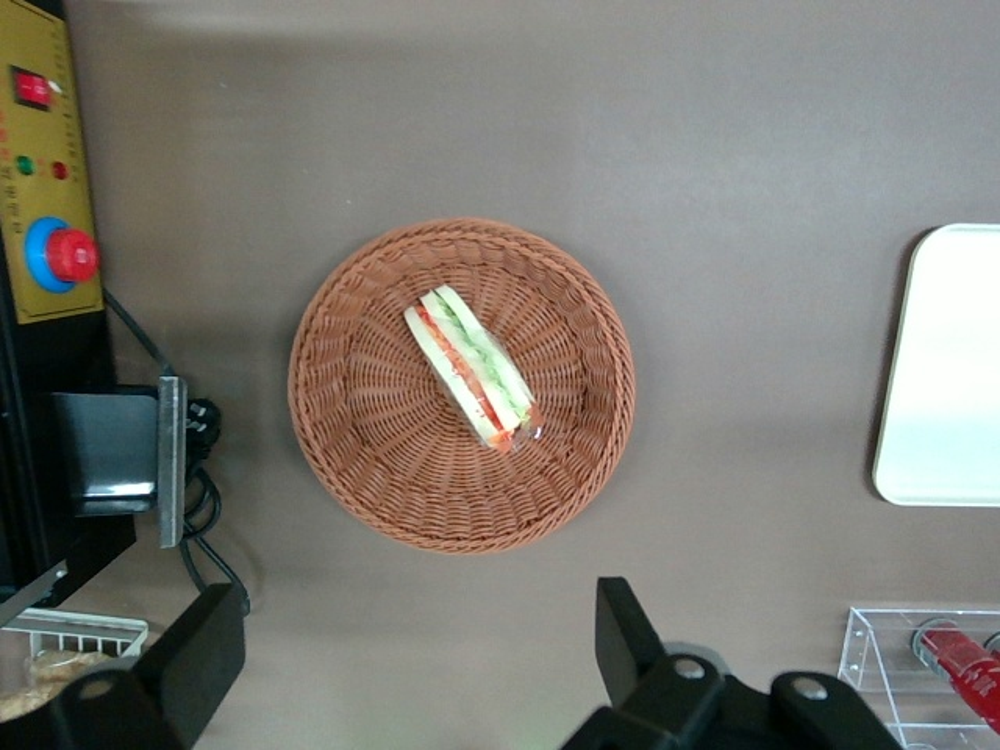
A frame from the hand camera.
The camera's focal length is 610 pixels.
**Question:** Tell me if the reddish-brown basket is wider than 200 millimetres.
**Answer:** Yes

**Question:** 100 millimetres: is the sandwich wider than that?
**Answer:** No

**Question:** When you look at this photo, can you tell me which of the two, the reddish-brown basket or the sandwich, is positioned farther away from the camera that took it?
**Answer:** The reddish-brown basket

**Question:** What's the 3D distance the reddish-brown basket at (391, 449) to the sandwich at (474, 367)?
**Answer:** 151 millimetres

